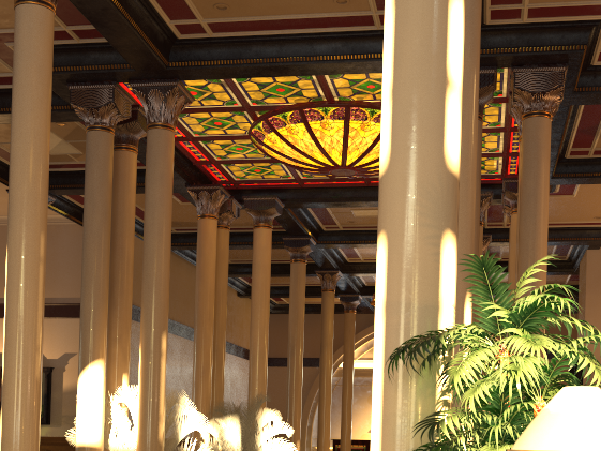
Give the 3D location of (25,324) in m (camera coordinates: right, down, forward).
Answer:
(-2.51, 0.90, 8.67)

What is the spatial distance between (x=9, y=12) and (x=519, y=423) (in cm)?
980

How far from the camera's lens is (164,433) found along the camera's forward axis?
11888 millimetres

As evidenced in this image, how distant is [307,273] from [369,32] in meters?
14.7

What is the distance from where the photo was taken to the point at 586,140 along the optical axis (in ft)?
49.9

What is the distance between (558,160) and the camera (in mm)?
16007

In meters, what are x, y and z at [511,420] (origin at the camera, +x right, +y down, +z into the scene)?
(0.76, 0.69, 3.25)

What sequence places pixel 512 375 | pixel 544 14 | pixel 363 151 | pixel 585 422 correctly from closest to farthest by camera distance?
pixel 585 422, pixel 512 375, pixel 544 14, pixel 363 151

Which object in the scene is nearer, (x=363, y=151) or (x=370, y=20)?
(x=370, y=20)

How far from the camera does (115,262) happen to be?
43.3ft

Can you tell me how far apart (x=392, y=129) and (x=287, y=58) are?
7.96 m

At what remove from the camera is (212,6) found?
11266mm

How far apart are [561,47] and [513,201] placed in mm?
5324

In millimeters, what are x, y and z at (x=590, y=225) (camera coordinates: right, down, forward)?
(6362, -11, 20668)

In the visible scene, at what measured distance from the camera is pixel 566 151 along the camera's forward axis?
15759mm

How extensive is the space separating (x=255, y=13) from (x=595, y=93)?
4476 millimetres

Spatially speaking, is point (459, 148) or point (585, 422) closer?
point (585, 422)

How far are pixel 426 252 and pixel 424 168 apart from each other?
1.15ft

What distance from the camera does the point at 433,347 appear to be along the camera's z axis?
3862 mm

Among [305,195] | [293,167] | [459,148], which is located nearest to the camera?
[459,148]

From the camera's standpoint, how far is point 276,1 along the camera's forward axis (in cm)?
1108

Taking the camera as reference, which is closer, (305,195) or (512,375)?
(512,375)

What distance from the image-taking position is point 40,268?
29.1 ft
